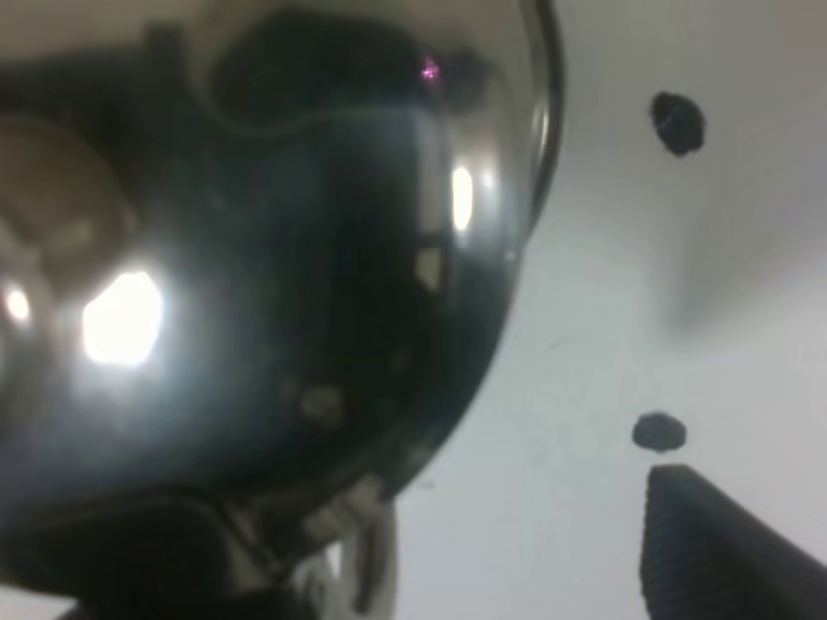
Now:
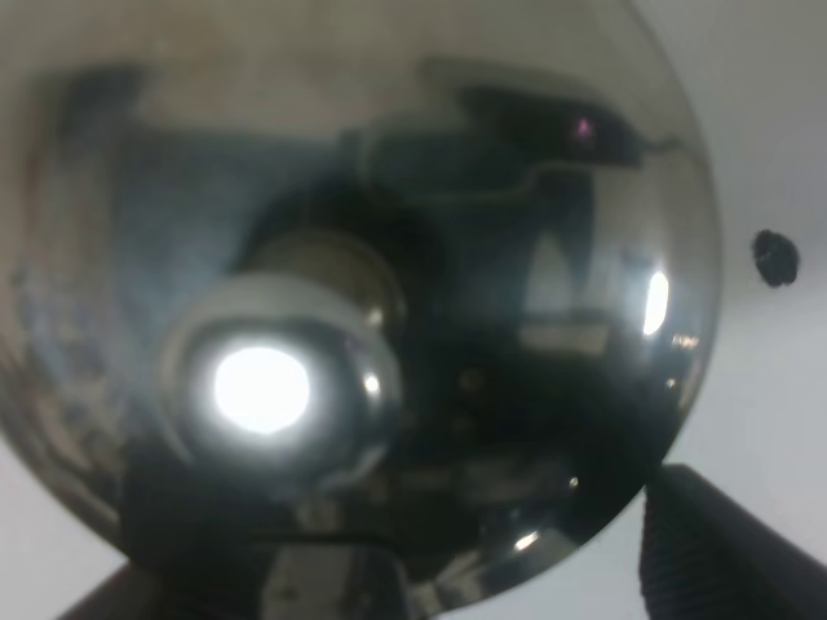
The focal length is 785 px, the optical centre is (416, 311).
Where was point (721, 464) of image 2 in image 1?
[653, 359]
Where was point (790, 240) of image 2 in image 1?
[690, 101]
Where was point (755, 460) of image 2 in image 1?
[688, 350]
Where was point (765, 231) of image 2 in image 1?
[662, 93]
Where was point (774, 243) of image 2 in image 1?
[674, 106]
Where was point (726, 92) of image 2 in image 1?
out of view
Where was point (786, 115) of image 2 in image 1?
out of view
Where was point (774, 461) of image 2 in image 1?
[709, 349]
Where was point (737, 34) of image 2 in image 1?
out of view
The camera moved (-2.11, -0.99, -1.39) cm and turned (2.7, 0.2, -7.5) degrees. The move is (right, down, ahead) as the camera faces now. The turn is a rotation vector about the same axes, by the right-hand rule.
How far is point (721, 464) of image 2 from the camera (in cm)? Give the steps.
Match in image 1: (653, 359)
Lens distortion: small
With the camera's turn undone = (653, 359) rotated by (-2.7, -0.2, 7.5) degrees = (640, 427)
Parallax in x = 640 - 721 = -81 px
Pixels from centre = 640 - 416 = 224 px
Depth = (focal length × move right - pixels from centre × move ahead) / parallax = (785 × (-2.11) - 224 × (-1.39)) / (-81) = (-1656.35 - (-311.36)) / (-81) = -1344.99 / (-81) = 16.6 cm
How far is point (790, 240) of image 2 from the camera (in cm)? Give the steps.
Match in image 1: (690, 101)
Lens distortion: small
With the camera's turn undone = (690, 101) rotated by (-2.7, -0.2, 7.5) degrees = (707, 177)
Parallax in x = 707 - 790 = -83 px
Pixels from centre = 707 - 416 = 291 px
Depth = (focal length × move right - pixels from centre × move ahead) / parallax = (785 × (-2.11) - 291 × (-1.39)) / (-83) = (-1656.35 - (-404.49)) / (-83) = -1251.86 / (-83) = 15.1 cm
